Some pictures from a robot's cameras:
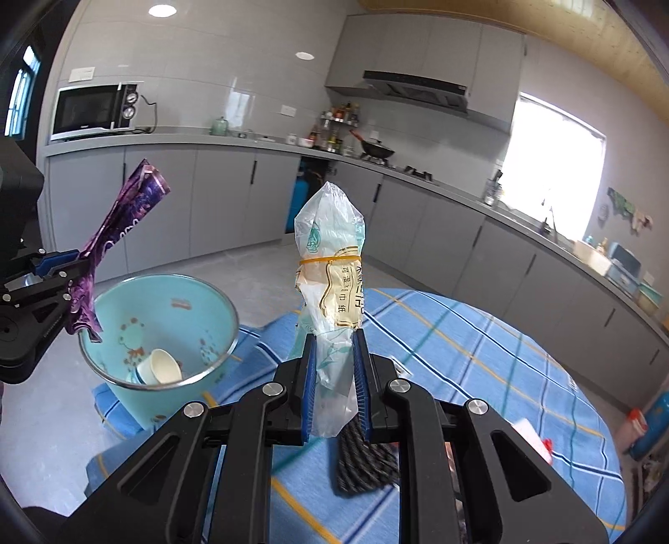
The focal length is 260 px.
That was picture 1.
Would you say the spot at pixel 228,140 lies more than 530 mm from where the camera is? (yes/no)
Yes.
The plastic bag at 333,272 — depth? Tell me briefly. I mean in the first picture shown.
149 mm, roughly.
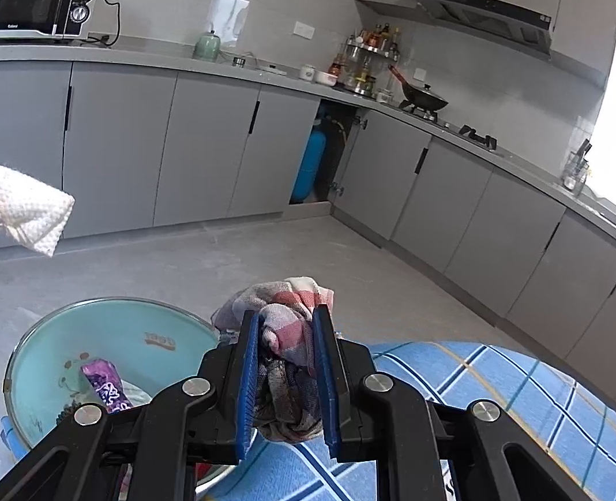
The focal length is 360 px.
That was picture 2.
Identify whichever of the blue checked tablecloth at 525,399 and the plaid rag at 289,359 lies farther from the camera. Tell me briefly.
The blue checked tablecloth is deeper.
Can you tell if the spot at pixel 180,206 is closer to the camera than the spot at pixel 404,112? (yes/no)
Yes.
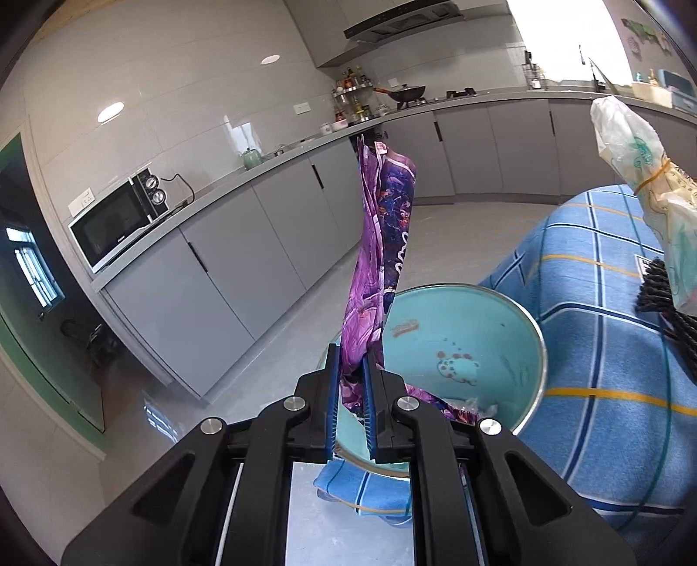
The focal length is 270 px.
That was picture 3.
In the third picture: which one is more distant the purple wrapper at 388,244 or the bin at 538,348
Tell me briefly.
The bin is farther.
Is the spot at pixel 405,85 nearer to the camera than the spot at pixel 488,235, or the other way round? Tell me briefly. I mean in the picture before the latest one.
Going with the spot at pixel 488,235.
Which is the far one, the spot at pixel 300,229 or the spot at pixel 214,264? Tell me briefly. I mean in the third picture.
The farther one is the spot at pixel 300,229.
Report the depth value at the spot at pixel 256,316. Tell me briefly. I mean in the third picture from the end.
1213 mm or so.
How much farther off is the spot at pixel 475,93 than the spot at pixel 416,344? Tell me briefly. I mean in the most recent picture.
I'd say 1161 mm.
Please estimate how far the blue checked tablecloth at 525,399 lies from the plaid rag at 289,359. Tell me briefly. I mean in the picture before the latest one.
Best guess: 397 mm.
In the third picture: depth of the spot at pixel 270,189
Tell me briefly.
The camera is 1182 mm from the spot at pixel 270,189.
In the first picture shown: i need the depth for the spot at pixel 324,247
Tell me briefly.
155 mm or so.
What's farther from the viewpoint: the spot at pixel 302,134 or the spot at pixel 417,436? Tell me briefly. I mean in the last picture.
That's the spot at pixel 302,134.
